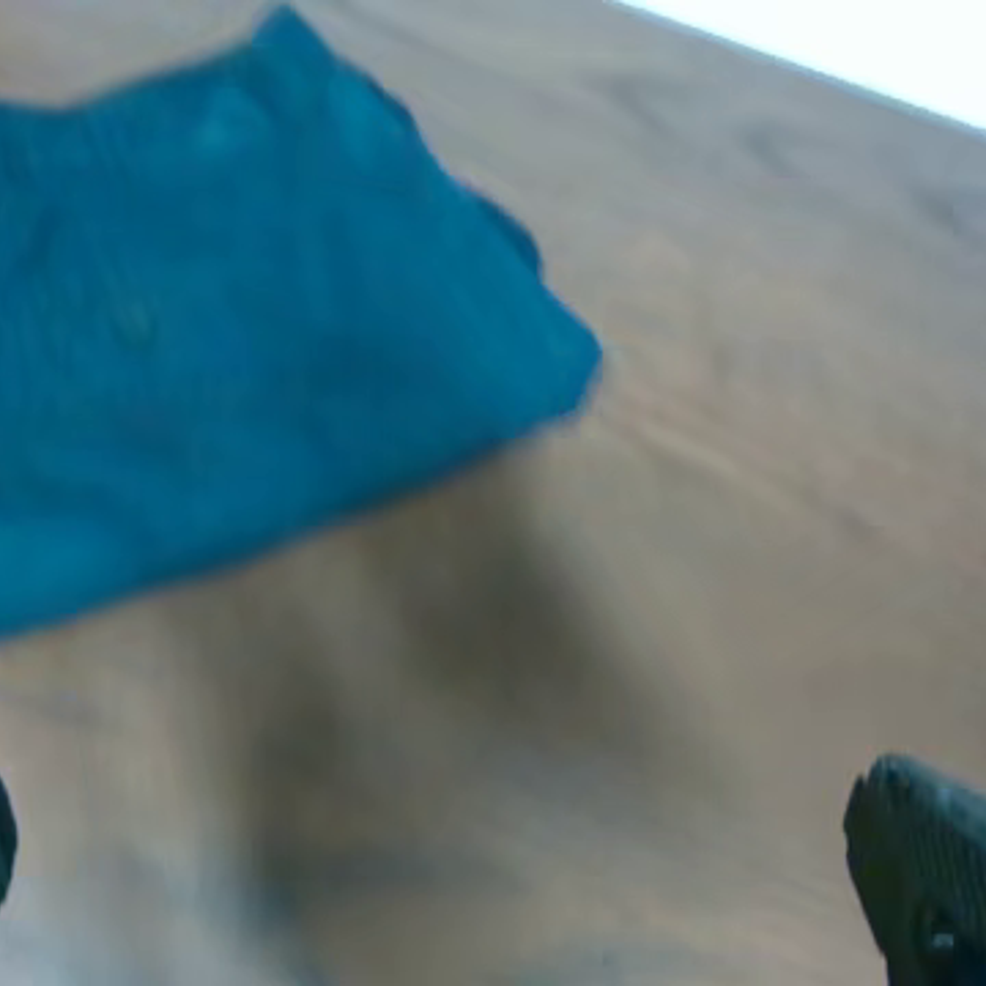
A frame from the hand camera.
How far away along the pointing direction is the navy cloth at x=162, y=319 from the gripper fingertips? 26.9 cm or so.
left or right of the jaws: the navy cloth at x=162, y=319 Left, judging by the image.
